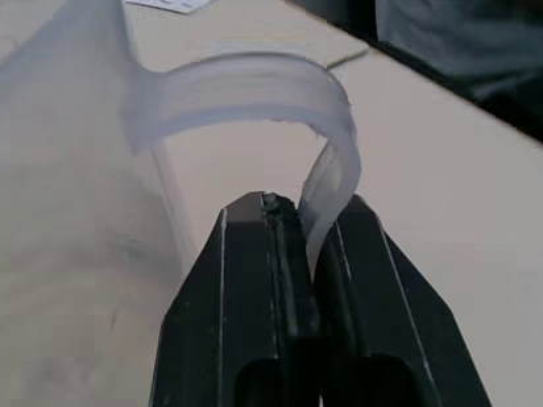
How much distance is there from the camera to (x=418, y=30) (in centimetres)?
67.6

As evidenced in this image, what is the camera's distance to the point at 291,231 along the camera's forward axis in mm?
72

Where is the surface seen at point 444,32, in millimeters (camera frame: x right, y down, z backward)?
(211, -209, -637)

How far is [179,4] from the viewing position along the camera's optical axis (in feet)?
1.422

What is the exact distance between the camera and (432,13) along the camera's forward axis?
0.642 m

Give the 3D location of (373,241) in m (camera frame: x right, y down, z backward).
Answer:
(0.013, 0.005, -0.069)

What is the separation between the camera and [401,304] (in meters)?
0.062

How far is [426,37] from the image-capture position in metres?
0.670

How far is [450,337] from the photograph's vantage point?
2.43 inches

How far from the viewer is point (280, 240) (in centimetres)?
7.0

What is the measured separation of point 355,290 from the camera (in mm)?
63

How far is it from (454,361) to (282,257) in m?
0.024

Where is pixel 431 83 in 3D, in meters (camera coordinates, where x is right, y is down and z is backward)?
(0.100, -0.075, -0.325)
